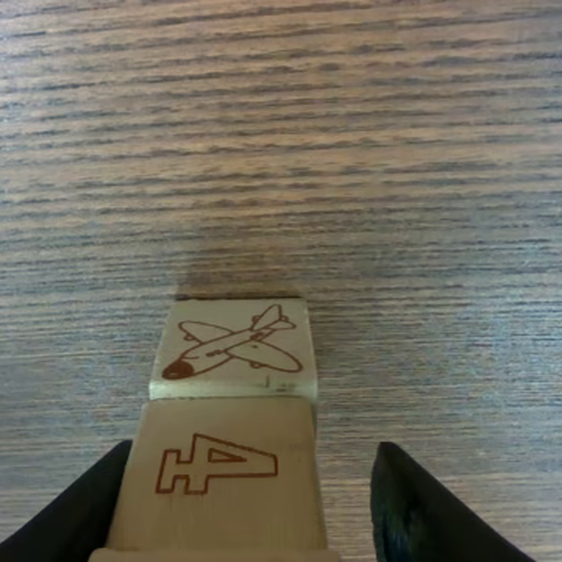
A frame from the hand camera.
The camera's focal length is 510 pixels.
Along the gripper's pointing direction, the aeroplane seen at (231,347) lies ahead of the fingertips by 0.4 inches.
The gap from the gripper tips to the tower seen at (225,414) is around 0.7 inches.
